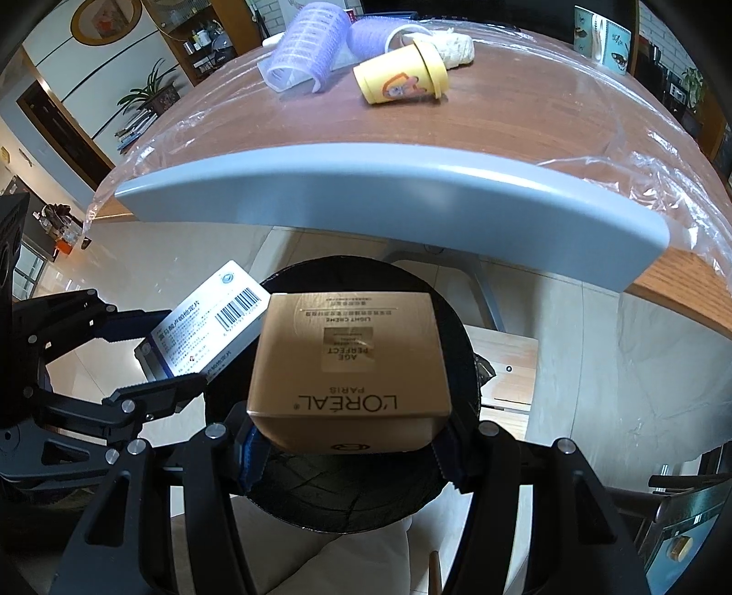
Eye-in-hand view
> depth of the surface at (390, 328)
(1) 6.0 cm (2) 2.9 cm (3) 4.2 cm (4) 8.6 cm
4
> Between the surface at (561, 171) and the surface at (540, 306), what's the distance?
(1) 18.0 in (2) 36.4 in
2
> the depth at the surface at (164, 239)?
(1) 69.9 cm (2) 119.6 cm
2
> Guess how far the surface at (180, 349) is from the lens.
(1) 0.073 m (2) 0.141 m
2
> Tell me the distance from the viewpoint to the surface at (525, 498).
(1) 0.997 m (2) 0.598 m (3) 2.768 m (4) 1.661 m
2
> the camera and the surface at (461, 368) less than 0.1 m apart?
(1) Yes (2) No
2
